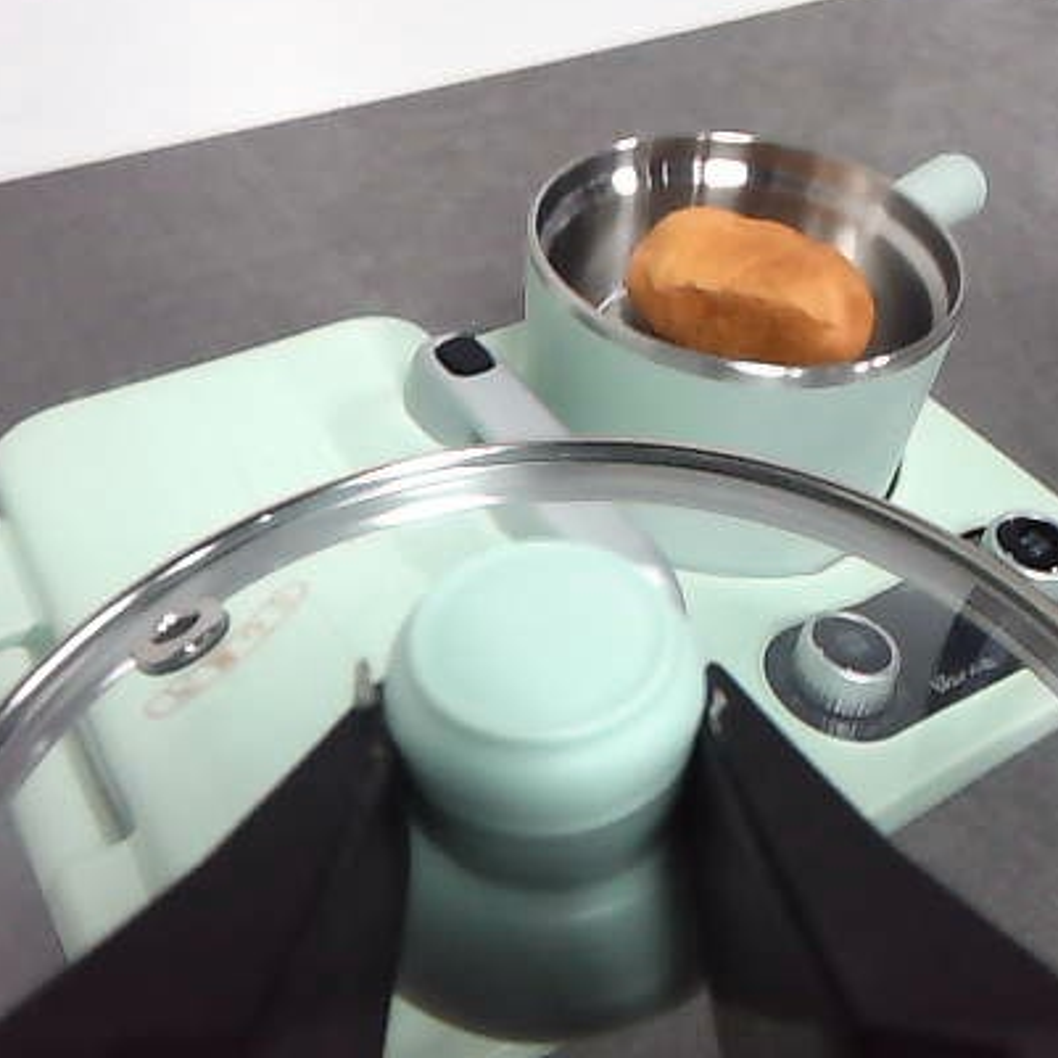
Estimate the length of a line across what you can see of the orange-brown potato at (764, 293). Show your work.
Physical size: about 8.9 cm
Edge pixels: (630, 261), (874, 319)
Size in pixels = sqrt((874 - 630)^2 + (319 - 261)^2) = 251 px
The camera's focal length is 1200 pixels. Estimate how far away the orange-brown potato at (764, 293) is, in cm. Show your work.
Depth = focal length * physical size / size in pixels = 1200 * 8.9 / 251 = 42.5 cm
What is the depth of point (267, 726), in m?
0.17
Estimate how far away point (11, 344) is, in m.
0.58
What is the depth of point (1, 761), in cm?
15.5
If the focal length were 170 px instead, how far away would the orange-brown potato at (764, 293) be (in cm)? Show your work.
Depth = focal length * physical size / size in pixels = 170 * 8.9 / 251 = 6.0 cm
